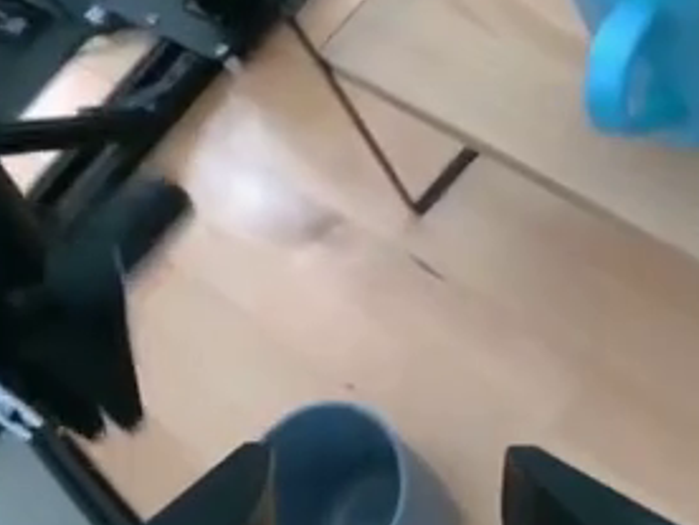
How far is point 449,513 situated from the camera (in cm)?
41.9

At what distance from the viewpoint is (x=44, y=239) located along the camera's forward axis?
1.020 ft

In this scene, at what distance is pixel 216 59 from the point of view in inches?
27.30

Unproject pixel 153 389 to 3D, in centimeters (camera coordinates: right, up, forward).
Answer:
(-13.6, -8.8, 56.4)

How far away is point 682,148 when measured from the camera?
0.317 metres

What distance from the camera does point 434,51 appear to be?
397mm

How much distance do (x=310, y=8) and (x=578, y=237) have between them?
331mm

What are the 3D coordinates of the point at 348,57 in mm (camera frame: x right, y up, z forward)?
(-1, 101, 421)

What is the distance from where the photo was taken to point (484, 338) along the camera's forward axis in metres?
0.476

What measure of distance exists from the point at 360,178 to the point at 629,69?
33.3 centimetres

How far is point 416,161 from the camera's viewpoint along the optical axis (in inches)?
22.20

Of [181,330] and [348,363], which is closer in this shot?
[348,363]

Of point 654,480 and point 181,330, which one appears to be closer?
point 654,480

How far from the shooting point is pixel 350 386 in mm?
497

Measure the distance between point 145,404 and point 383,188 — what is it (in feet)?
0.717

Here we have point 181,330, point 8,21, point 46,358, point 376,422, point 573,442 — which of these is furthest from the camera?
point 8,21

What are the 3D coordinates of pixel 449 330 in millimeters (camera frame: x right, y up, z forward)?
(58, -41, 488)

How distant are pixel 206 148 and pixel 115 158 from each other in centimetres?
7.8

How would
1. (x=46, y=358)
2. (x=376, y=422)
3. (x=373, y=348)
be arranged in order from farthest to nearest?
(x=373, y=348)
(x=376, y=422)
(x=46, y=358)

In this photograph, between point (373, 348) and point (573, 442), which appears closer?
point (573, 442)

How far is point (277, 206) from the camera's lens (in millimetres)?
598

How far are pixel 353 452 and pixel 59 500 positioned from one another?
0.250 meters

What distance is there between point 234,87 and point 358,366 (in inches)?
11.50
